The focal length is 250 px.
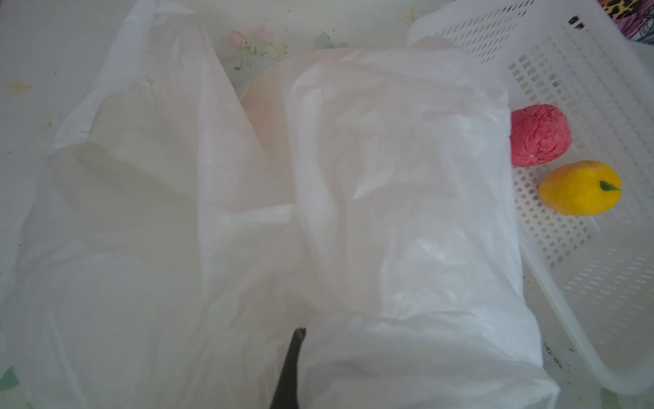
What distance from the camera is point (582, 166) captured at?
32.5 cm

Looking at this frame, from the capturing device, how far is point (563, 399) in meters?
0.317

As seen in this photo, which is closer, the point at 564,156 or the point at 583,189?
the point at 583,189

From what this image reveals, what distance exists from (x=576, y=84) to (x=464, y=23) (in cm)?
16.7

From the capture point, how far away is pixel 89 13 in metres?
0.284

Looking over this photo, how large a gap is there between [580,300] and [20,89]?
669mm

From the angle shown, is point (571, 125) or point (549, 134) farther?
point (571, 125)

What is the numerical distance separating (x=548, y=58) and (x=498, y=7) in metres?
0.108

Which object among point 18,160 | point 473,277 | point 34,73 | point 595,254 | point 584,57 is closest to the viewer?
point 473,277

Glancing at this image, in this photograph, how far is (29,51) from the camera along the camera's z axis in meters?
0.258

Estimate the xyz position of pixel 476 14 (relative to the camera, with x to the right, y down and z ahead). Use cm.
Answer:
(16.6, -19.9, 29.0)

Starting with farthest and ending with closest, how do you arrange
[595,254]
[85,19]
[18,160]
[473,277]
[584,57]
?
[595,254] > [584,57] > [85,19] > [18,160] > [473,277]

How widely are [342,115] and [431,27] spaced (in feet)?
0.819

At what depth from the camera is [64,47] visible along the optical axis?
0.269m

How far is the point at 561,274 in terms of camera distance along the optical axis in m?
0.348

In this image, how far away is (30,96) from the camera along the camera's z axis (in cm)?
24.9

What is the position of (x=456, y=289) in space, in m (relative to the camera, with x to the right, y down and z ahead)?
(0.041, 0.025, 0.083)

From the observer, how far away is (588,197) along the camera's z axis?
32.1 cm

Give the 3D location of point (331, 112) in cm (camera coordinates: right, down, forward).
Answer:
(0.1, -3.4, 9.9)

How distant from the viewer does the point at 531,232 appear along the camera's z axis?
0.357m

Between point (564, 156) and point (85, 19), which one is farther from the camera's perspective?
point (564, 156)

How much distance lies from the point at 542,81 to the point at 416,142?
39.0cm

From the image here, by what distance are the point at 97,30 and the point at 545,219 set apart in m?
0.629
